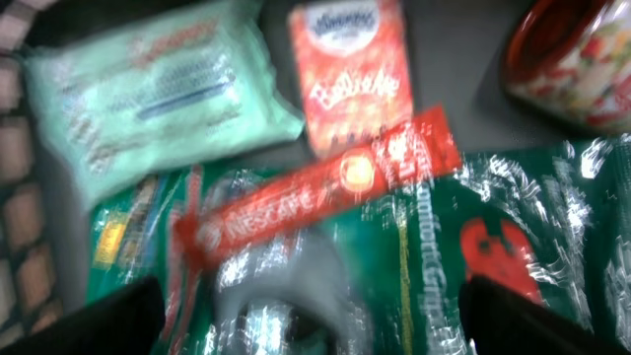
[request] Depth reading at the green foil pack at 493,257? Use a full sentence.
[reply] From where the picture was taken, the green foil pack at 493,257 is about 147 millimetres away.
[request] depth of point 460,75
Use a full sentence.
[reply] The scene depth at point 460,75 is 182 millimetres.
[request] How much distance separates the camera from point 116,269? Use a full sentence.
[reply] The camera is separated from point 116,269 by 180 millimetres.
